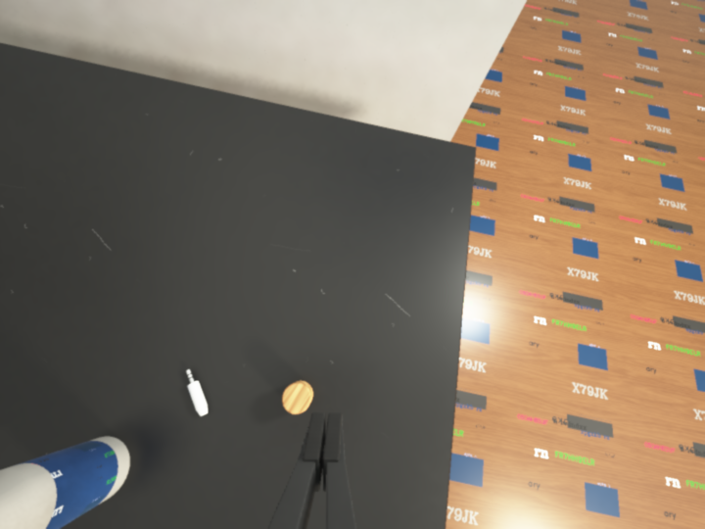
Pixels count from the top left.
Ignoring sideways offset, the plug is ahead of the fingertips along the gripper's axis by 14 centimeters.
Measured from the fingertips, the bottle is 22 centimeters away.
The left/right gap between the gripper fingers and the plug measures 14 centimeters to the left.
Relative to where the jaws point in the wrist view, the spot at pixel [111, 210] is 8 centimeters up.
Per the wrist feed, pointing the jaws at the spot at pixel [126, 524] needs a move down.
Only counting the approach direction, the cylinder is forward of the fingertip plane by 13 centimeters.
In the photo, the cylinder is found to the left of the gripper.
